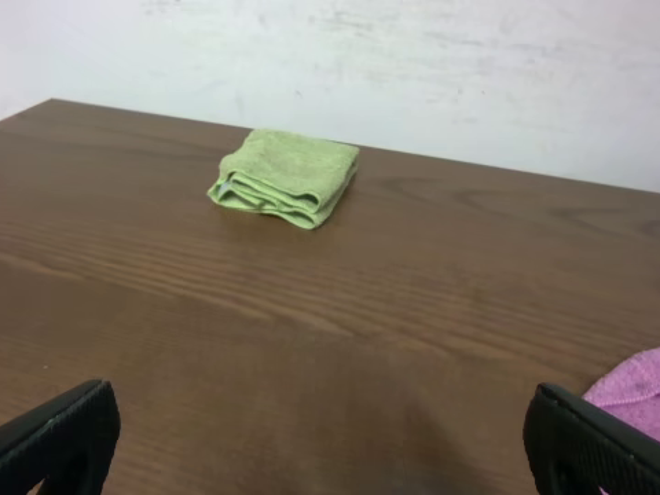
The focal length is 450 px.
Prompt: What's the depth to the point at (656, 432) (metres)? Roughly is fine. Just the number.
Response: 0.28

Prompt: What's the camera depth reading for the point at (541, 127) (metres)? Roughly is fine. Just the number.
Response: 0.59

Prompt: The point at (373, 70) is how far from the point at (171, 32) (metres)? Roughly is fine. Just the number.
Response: 0.29

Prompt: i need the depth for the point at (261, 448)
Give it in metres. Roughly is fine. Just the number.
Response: 0.25

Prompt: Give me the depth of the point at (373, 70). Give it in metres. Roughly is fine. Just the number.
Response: 0.60

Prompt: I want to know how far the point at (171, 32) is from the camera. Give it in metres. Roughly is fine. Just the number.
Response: 0.62

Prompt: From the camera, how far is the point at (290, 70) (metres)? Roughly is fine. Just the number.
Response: 0.62

